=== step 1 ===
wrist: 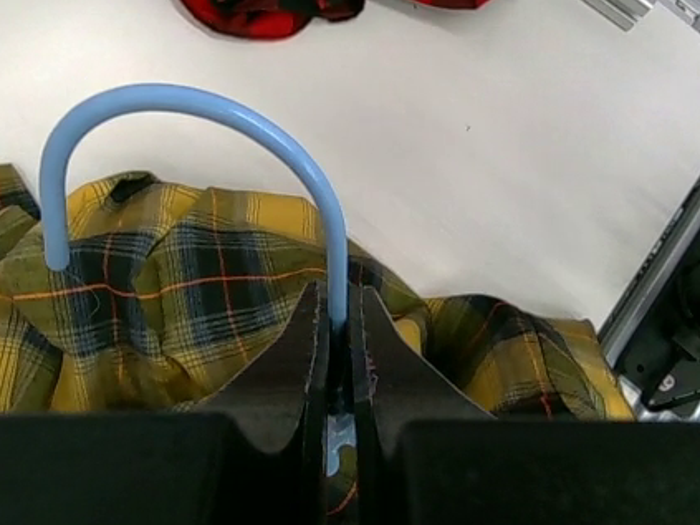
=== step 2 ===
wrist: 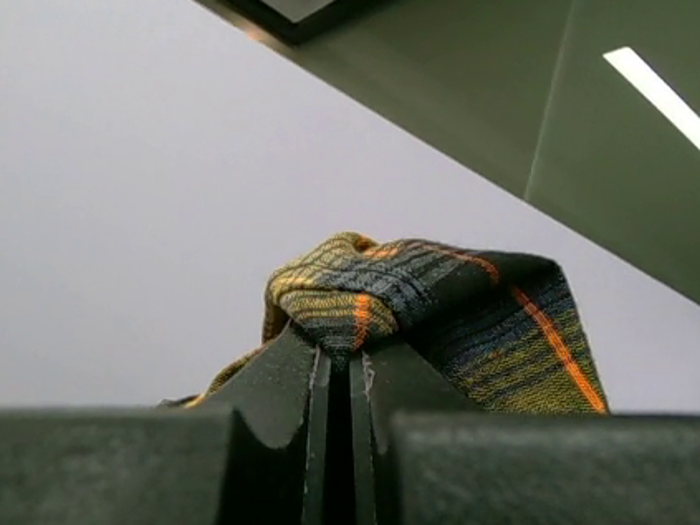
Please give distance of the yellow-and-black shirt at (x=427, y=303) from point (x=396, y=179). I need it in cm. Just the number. 26
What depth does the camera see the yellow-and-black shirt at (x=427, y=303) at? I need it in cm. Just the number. 12
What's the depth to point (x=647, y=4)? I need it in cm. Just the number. 103
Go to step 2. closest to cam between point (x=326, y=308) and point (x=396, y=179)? point (x=326, y=308)
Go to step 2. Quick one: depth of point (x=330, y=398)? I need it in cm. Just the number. 9
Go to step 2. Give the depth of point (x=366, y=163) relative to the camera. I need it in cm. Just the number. 36
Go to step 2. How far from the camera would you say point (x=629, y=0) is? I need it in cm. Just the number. 105
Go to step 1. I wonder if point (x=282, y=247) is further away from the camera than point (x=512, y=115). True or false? False
